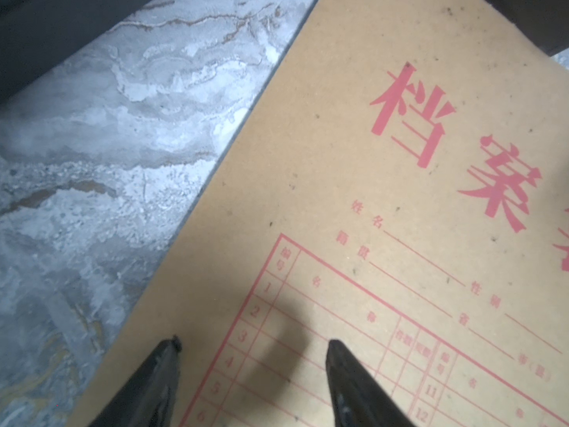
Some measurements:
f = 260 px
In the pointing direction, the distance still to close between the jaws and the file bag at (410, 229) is 0.036 m.
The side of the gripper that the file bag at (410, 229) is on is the right.
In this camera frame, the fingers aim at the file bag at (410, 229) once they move up.
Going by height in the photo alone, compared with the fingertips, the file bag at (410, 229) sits higher.
